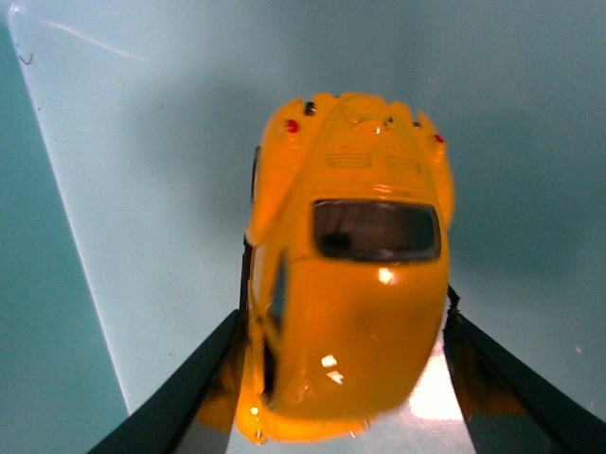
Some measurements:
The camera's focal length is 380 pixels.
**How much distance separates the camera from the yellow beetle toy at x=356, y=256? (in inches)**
2.8

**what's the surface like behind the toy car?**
Smooth, pale blue-grey

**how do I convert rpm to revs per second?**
Divide the rpm value by 60.

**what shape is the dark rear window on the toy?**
Rounded rectangle

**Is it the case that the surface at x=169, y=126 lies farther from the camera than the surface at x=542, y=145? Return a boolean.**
true

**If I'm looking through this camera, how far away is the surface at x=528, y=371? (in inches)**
3.0

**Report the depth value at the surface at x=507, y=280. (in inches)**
5.1

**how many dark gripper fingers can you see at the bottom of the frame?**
Two

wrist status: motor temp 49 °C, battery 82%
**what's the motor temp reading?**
49 °C

